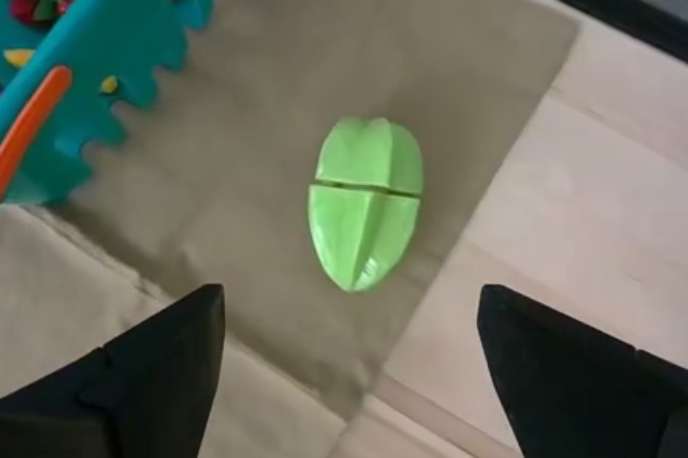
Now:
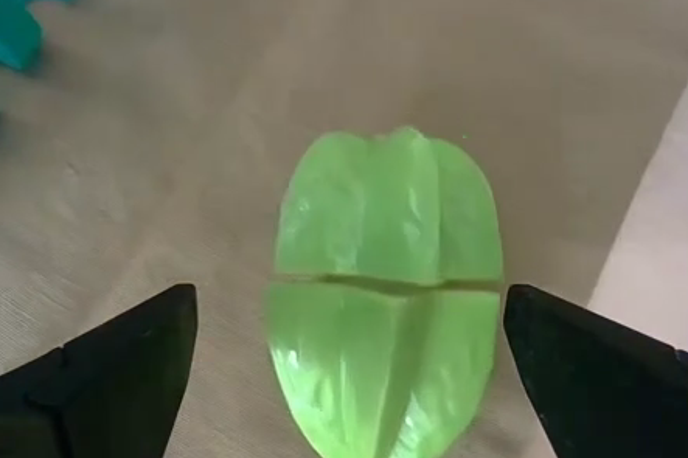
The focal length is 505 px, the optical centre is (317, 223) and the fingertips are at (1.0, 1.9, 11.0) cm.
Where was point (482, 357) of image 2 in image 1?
[407, 230]
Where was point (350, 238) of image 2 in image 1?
[349, 167]
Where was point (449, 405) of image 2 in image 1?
[389, 252]
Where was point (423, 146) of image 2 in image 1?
[387, 128]
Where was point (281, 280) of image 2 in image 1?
[314, 186]
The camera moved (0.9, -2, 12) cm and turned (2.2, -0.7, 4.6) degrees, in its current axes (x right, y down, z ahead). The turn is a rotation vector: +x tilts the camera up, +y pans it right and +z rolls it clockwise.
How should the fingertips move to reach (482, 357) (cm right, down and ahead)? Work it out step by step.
Same point in image 1: (407, 230)
Lens distortion: small
Corrected for the turn = (407, 230) rotated by (-2.2, 0.7, -4.6) degrees = (415, 242)
Disparity in y = 242 - 357 = -115 px
Pixels from centre = 242 - 223 = 19 px
Depth = (focal length · move down - pixels from centre · move ahead) / disparity = (505 · (-2) - 19 · 12) / (-115) = (-1010 - 228) / (-115) = -1238 / (-115) = 10.8 cm
Right of the camera = (x - centre x) · depth / focal length = (482 - 317) · 10.8 / 505 = 3.5 cm
Down from the camera = (y - centre y) · depth / focal length = (357 - 223) · 10.8 / 505 = 2.9 cm
Offset = (right, down, depth) - fingertips = (3.5, 2.9, 10.8) - (1.0, 1.9, 11.0) = (2.5, 1.0, -0.2) cm
Between the fingers? maybe
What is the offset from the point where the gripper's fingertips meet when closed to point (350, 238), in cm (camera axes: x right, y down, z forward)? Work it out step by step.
Same point in image 1: (349, 167)
Lens distortion: small
Corrected for the turn = (349, 167) rotated by (-2.2, 0.7, -4.6) degrees = (351, 184)
Disparity in y = 184 - 238 = -54 px
Pixels from centre = 184 - 223 = -39 px
Depth = (focal length · move down - pixels from centre · move ahead) / disparity = (505 · (-2) - (-39) · 12) / (-54) = (-1010 - (-468)) / (-54) = -542 / (-54) = 10.0 cm
Right of the camera = (x - centre x) · depth / focal length = (350 - 317) · 10.0 / 505 = 0.7 cm
Down from the camera = (y - centre y) · depth / focal length = (238 - 223) · 10.0 / 505 = 0.3 cm
Offset = (right, down, depth) - fingertips = (0.7, 0.3, 10.0) - (1.0, 1.9, 11.0) = (-0.3, -1.6, -1.0) cm
Between the fingers? no
